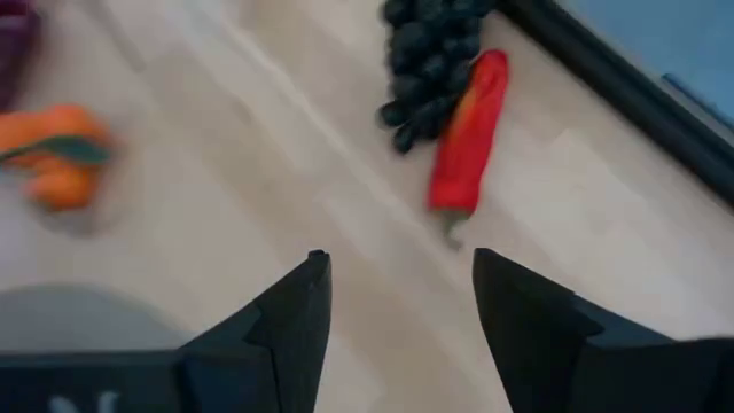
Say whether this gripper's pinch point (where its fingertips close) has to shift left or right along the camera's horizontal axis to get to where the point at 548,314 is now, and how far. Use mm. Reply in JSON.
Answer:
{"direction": "right", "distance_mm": 24}

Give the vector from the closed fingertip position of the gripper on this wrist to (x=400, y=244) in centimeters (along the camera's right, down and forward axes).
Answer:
(1.4, 0.7, 14.5)

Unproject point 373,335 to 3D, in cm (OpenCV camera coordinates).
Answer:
(0.6, 8.5, 24.7)

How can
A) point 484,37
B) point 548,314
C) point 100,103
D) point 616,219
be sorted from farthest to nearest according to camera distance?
point 100,103
point 484,37
point 616,219
point 548,314

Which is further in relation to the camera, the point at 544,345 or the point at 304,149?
the point at 304,149

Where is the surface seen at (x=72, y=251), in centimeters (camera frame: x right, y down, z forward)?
(-23.1, 3.5, 29.2)

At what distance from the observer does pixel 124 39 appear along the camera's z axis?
0.32m

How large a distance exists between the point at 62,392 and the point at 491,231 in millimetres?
239

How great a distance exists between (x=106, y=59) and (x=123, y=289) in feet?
0.65

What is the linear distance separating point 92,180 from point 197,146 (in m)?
0.09

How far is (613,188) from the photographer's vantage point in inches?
9.40

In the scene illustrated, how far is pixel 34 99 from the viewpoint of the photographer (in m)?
0.32

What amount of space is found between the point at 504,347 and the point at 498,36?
24.7 centimetres

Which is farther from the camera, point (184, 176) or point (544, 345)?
point (184, 176)

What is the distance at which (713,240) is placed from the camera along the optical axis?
225 millimetres

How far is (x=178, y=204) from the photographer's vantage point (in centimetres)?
28.4

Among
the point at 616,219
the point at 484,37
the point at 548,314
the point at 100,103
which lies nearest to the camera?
the point at 548,314

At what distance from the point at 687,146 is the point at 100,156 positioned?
40.6cm

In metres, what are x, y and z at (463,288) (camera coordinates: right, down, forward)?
(0.065, 0.053, 0.243)

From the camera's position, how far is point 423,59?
8.78 inches

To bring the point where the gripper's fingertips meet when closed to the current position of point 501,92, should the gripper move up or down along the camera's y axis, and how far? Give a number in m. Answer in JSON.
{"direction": "up", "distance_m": 0.089}

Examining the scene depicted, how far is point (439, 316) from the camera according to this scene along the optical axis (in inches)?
9.54

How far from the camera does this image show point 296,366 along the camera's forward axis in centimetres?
6.8

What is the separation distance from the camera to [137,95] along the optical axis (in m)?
0.31

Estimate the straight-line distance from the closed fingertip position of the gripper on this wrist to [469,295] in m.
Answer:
0.15

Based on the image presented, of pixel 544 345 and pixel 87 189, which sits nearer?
pixel 544 345

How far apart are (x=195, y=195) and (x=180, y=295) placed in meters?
0.07
